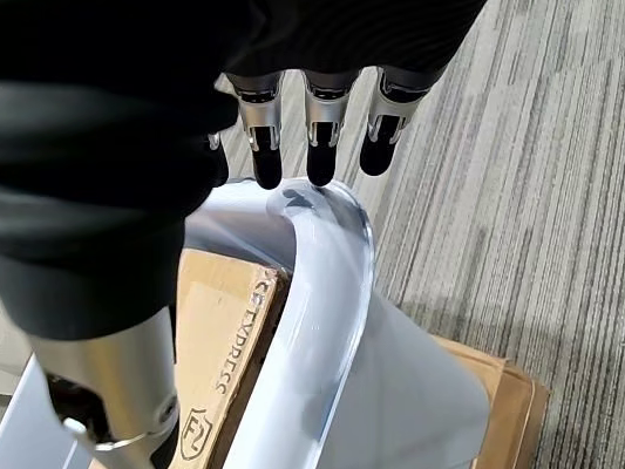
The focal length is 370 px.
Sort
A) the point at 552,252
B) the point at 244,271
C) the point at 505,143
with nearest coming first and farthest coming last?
1. the point at 244,271
2. the point at 552,252
3. the point at 505,143

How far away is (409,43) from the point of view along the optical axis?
8.2 centimetres

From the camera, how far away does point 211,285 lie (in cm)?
23.3

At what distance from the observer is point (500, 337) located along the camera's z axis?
44.8 cm

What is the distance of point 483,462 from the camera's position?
27.8 centimetres

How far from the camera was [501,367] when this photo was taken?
0.966ft

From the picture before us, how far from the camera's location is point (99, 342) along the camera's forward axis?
0.061m

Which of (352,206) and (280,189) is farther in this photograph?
(280,189)

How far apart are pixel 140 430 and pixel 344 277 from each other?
0.215 feet

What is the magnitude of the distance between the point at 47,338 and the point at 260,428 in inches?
2.63

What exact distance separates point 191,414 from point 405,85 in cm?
18.6

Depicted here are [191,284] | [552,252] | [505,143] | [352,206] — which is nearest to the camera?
[352,206]

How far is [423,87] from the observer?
114 millimetres

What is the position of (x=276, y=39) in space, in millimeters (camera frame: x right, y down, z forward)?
(-7, -35, 68)

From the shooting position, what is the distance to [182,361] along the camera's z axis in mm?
221

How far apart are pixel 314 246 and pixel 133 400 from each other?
0.067m

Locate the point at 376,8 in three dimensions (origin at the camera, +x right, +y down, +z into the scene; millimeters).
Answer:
(12, -42, 71)

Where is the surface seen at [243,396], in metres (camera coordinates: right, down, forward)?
(-0.035, 0.083, 0.186)

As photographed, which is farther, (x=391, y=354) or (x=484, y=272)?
(x=484, y=272)

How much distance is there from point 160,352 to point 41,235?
3.2 cm

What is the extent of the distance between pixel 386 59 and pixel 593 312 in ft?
1.451

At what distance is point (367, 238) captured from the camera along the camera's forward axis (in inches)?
4.72

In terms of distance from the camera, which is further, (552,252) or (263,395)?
(552,252)
